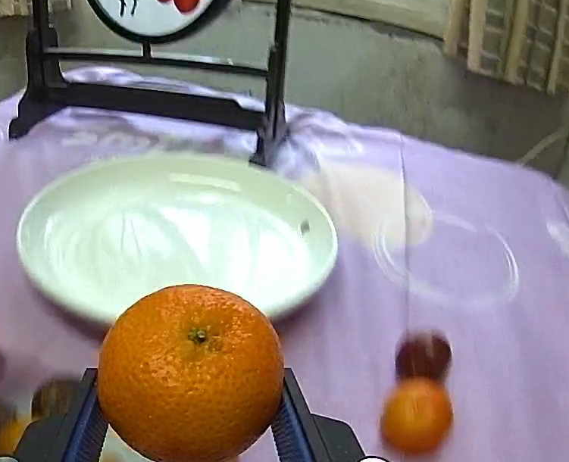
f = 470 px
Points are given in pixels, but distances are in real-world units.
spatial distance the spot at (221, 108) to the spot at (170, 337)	19.5 in
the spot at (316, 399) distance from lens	10.8 in
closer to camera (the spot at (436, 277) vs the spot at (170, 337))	the spot at (170, 337)
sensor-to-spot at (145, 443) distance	3.6 in
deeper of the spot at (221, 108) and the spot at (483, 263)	the spot at (221, 108)
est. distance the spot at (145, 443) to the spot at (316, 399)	7.8 in
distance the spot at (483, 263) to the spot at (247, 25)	36.1 in
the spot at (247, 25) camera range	43.4 in
